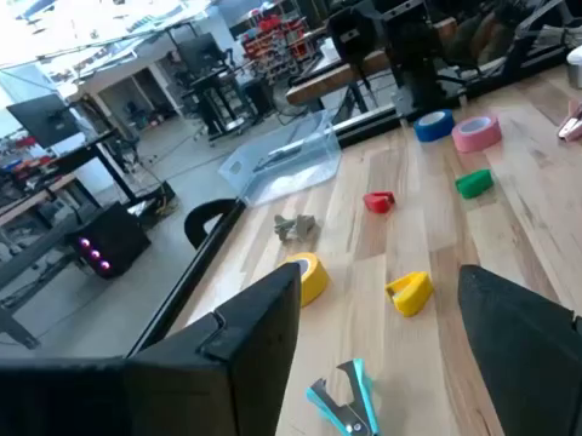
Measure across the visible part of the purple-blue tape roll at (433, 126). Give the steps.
Physical size ≈ 6.0 cm
Edges: (415, 132), (453, 119)
Size in pixels = √((453 - 415)² + (132 - 119)²) = 40 px
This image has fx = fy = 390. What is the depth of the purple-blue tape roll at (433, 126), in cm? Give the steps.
Depth = focal length · physical size / size in pixels = 390 · 6.0 / 40 = 58.5 cm
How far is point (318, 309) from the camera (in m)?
0.383
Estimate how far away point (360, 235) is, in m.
0.467
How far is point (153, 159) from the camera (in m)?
4.776
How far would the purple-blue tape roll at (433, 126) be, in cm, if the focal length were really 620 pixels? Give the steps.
Depth = focal length · physical size / size in pixels = 620 · 6.0 / 40 = 93.0 cm
